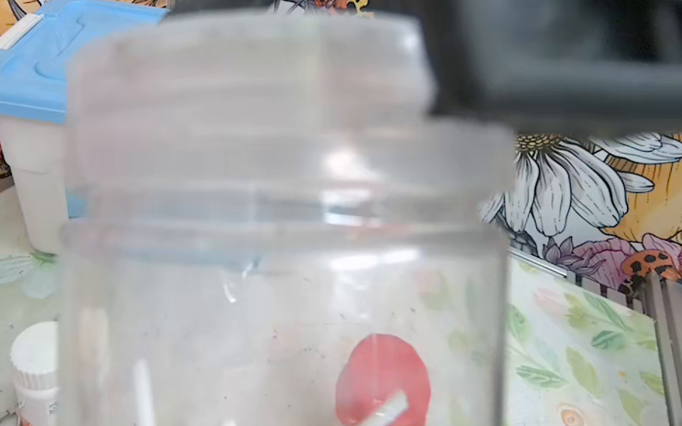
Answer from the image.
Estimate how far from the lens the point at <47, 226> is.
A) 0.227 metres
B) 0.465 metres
B
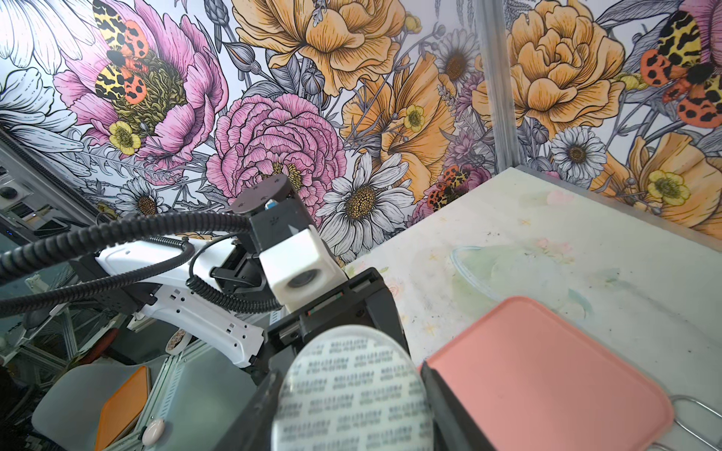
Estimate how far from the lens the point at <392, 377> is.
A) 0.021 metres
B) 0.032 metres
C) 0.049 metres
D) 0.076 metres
D
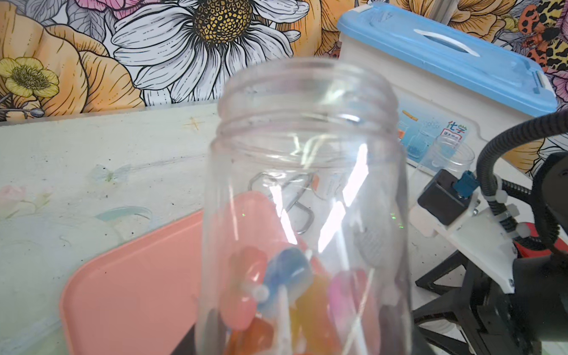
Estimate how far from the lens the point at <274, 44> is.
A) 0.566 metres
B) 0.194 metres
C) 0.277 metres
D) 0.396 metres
A
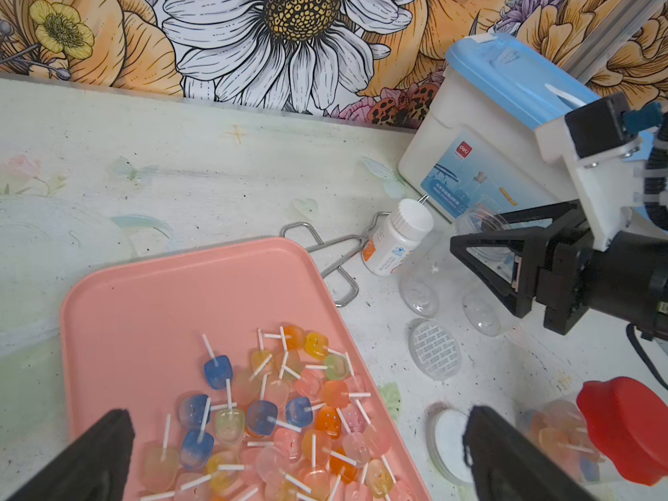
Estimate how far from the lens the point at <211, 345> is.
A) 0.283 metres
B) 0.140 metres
A
